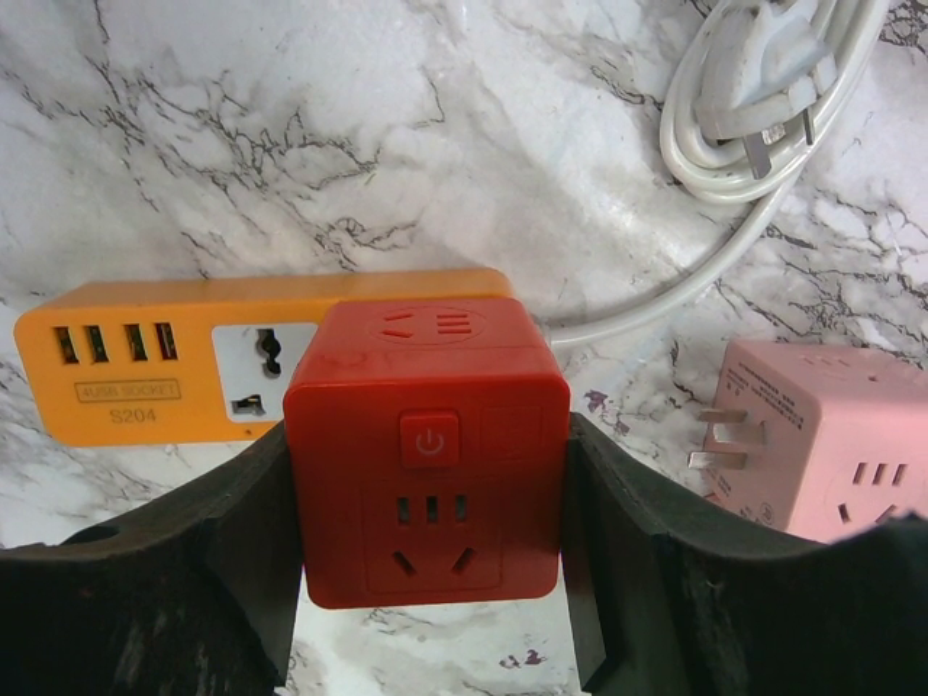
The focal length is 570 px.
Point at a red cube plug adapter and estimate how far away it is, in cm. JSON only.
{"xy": [424, 442], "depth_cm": 11.5}
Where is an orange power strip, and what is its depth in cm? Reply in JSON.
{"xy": [176, 370], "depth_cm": 18.1}
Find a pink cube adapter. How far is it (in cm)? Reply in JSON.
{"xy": [834, 451], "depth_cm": 16.7}
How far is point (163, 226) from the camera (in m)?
0.196
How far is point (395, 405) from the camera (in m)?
0.113
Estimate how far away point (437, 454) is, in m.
0.116
